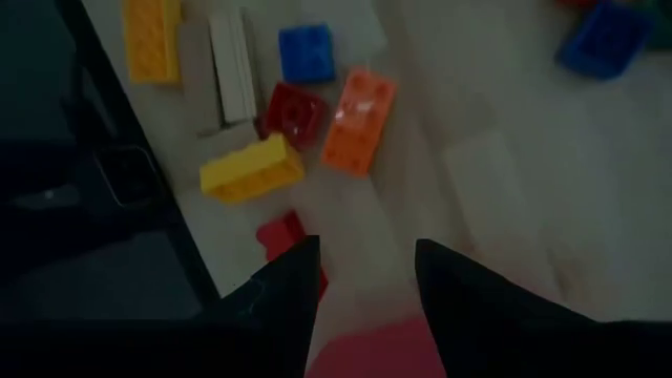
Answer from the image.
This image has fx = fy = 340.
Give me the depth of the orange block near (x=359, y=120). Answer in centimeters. Close to 22.0 cm.
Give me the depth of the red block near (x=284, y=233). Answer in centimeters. Close to 22.8 cm.
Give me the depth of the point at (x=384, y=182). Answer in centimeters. Close to 24.4 cm.
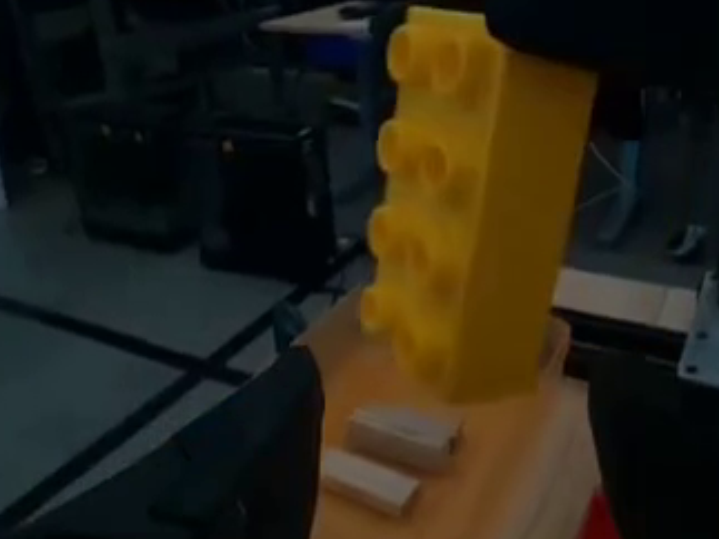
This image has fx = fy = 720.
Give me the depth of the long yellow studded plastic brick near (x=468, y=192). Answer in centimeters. Close to 11.1 cm.
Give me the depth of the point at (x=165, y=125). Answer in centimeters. Close to 266.5 cm.
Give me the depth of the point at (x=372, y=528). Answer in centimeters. Close to 46.7 cm.
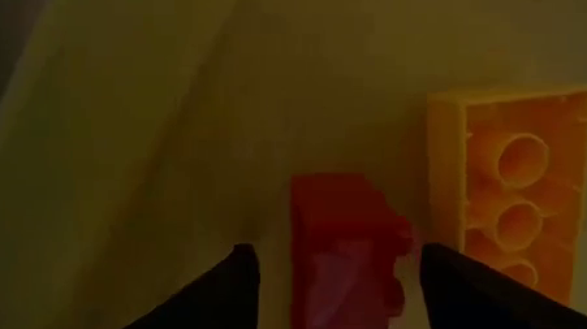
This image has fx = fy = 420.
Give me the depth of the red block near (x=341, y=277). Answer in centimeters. Close to 8.5 cm.
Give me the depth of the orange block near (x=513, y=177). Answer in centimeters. Close to 9.4 cm.
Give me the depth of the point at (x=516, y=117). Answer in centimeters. Close to 9.6 cm.
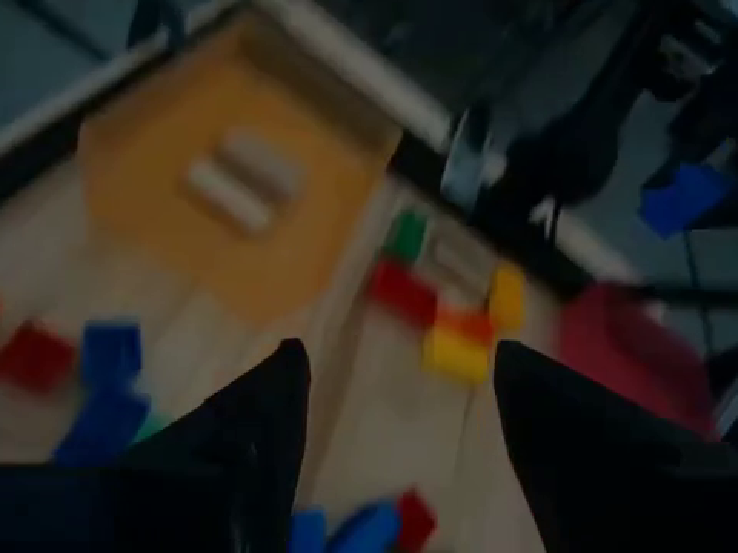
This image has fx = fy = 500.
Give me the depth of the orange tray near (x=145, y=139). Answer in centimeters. Close to 40.3 cm.
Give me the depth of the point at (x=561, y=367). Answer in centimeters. Close to 9.2 cm.
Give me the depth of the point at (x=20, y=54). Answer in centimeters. Close to 130.4 cm.
